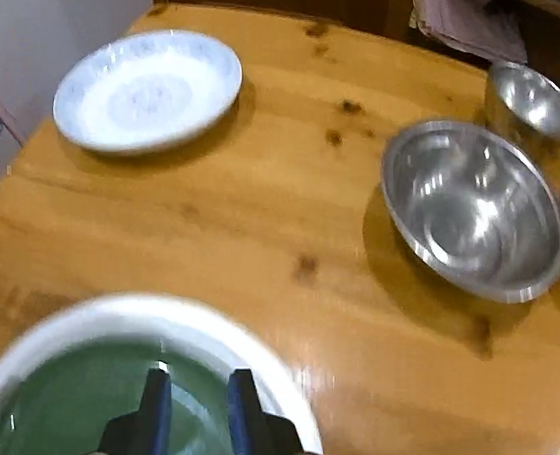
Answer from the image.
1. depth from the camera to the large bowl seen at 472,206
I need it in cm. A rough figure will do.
~32 centimetres.
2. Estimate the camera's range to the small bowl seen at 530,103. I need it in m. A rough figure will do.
~0.37 metres.
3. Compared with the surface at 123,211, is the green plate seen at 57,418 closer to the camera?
Yes.
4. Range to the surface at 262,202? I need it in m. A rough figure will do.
~0.32 metres.
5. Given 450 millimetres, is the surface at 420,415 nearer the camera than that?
Yes.
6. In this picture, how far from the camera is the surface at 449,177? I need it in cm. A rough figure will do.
~32 centimetres.
